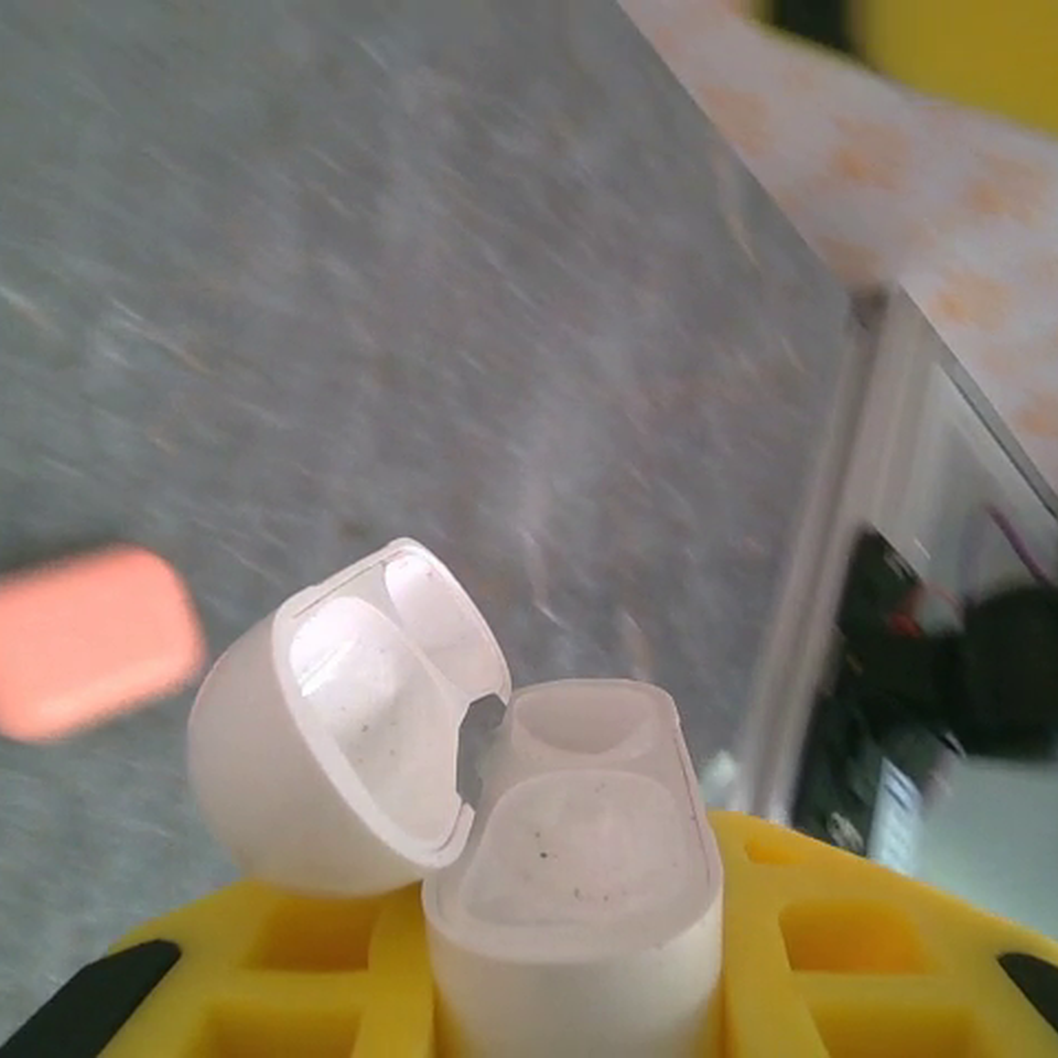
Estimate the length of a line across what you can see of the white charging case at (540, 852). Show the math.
Physical span ≈ 4.0 cm
Edges: (262, 624), (712, 993)
Span in the image = sqrt((712 - 262)^2 + (993 - 624)^2) = 582 px
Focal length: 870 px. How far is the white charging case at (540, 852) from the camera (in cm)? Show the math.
Distance = focal length * physical span / span in the image = 870 * 4.0 / 582 = 6.0 cm
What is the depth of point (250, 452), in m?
0.302
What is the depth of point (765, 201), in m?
0.550
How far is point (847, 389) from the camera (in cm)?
58.3
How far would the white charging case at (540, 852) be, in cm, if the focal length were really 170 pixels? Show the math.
Distance = focal length * physical span / span in the image = 170 * 4.0 / 582 = 1.2 cm
